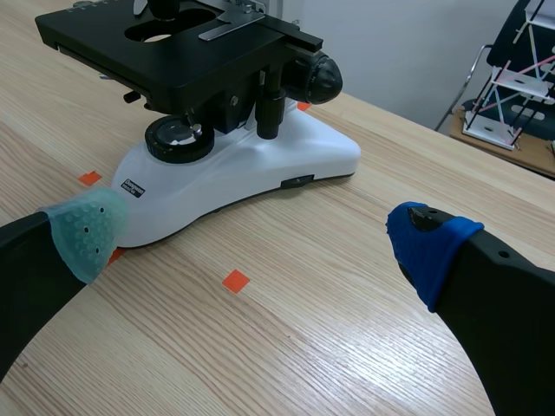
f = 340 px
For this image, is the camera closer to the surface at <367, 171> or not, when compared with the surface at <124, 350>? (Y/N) N.
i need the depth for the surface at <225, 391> ~25.9 centimeters.
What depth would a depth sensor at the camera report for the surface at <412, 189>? ~43.6 centimeters.
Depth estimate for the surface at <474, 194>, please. ~44.4 centimeters.
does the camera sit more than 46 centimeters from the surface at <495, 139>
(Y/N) Y.
